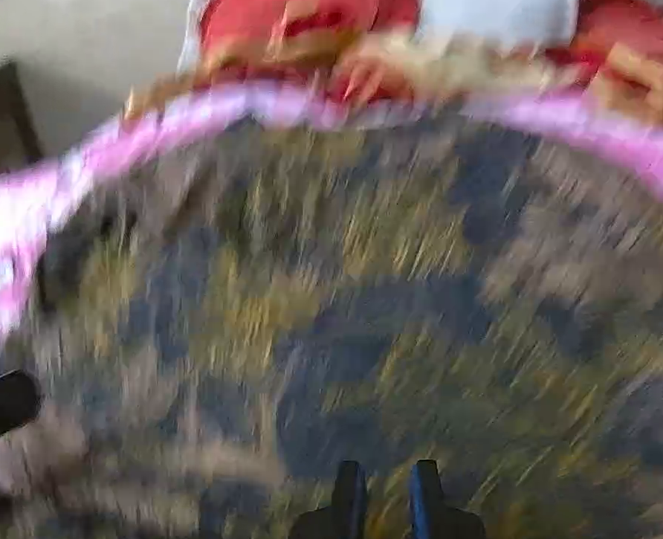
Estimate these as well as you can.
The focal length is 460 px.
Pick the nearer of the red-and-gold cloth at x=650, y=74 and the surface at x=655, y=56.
red-and-gold cloth at x=650, y=74

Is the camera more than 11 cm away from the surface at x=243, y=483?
yes

